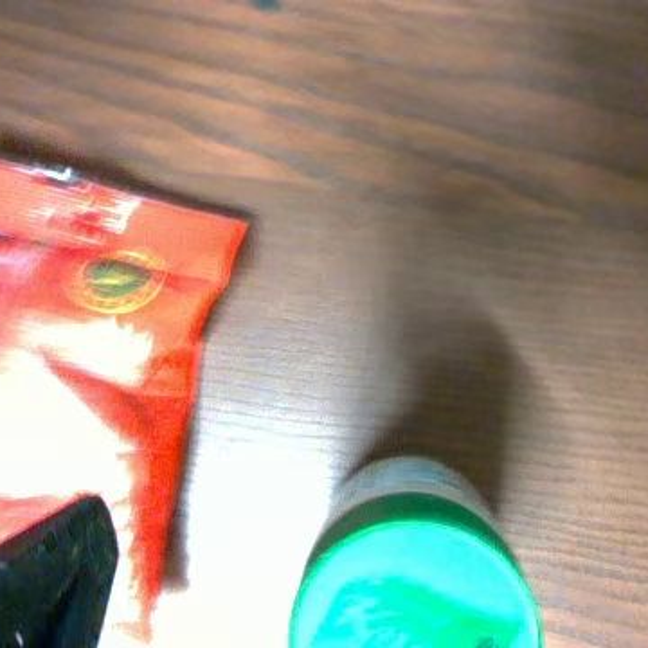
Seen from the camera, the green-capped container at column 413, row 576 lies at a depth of 14.0cm.
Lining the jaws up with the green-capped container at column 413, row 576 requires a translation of 0.4cm right and 4.3cm down.
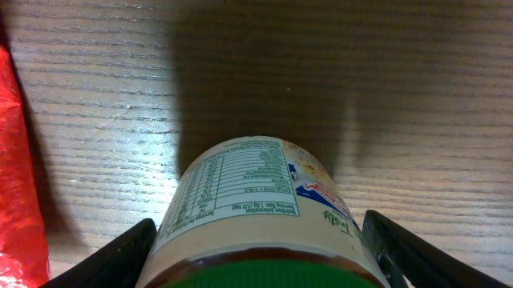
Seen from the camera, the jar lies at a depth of 5.9cm.
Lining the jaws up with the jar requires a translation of 0.2cm right and 2.8cm up.
